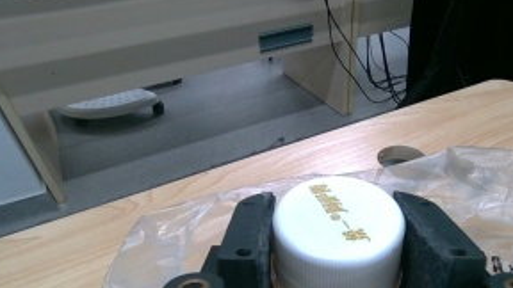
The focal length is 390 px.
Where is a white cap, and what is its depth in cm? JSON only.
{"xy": [337, 216], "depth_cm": 9.0}
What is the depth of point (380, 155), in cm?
40.3
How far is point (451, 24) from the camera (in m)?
1.25
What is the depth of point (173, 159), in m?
1.51
